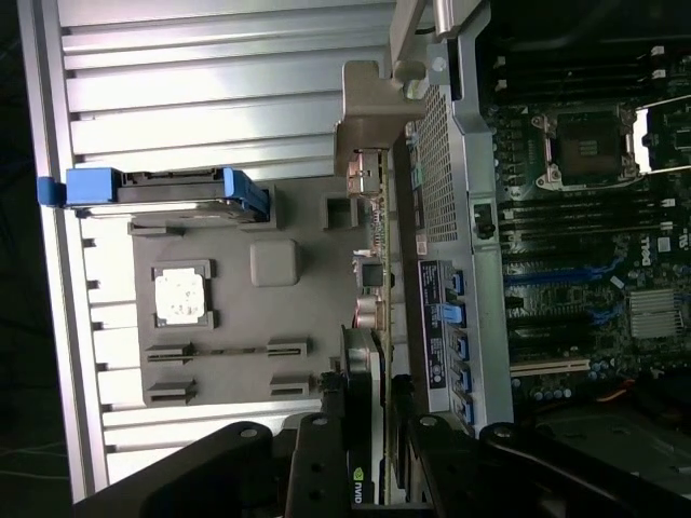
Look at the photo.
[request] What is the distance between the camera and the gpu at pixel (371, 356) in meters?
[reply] Around 0.142m
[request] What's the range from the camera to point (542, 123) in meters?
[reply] Around 0.389m
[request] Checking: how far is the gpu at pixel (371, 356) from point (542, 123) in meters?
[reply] Around 0.341m
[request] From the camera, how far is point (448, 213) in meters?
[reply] Around 0.281m
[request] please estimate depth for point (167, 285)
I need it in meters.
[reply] Around 0.384m
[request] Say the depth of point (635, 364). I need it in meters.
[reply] Around 0.400m
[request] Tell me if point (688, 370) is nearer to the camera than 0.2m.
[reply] No
